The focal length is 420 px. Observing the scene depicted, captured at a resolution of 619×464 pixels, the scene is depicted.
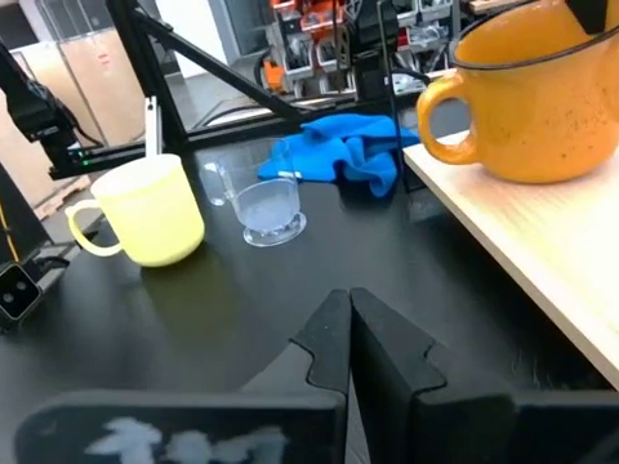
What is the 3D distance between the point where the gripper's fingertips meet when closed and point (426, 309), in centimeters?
19.9

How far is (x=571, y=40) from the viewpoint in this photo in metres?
0.286

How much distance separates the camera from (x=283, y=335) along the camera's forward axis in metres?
0.301

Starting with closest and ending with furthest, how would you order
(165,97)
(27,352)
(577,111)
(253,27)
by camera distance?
(577,111)
(27,352)
(165,97)
(253,27)

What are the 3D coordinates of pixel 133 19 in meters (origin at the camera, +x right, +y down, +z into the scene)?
(-0.277, -0.333, 0.644)

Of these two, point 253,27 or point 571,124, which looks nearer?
point 571,124

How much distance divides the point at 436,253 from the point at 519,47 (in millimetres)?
165

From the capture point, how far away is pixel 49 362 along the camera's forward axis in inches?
13.09

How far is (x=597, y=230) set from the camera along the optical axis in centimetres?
25.4

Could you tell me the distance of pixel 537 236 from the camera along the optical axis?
0.261 metres

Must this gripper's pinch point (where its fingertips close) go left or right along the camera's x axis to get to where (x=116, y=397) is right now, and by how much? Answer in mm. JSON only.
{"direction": "left", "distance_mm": 26}

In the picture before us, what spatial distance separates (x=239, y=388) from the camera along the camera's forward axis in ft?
0.887

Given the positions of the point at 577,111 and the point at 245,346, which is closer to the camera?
the point at 577,111

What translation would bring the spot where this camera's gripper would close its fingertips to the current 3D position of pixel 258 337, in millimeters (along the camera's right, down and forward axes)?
(-47, 59, 196)

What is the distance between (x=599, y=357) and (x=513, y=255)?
76mm

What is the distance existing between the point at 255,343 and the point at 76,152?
0.690m

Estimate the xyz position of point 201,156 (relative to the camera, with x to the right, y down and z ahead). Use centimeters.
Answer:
(-18.6, -13.0, 71.2)

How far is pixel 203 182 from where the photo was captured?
601 mm

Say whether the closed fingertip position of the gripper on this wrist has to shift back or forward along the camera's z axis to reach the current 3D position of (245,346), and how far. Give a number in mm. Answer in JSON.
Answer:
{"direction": "forward", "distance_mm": 191}

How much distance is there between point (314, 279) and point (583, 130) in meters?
0.218

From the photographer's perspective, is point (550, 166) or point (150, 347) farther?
point (150, 347)

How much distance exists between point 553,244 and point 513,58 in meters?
0.146

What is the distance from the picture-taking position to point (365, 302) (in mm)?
94

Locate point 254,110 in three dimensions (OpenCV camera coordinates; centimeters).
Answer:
(-10.9, -24.0, 81.6)

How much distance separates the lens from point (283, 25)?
2.178m

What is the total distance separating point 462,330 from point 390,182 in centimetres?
21.8

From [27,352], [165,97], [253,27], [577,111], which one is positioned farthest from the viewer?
[253,27]
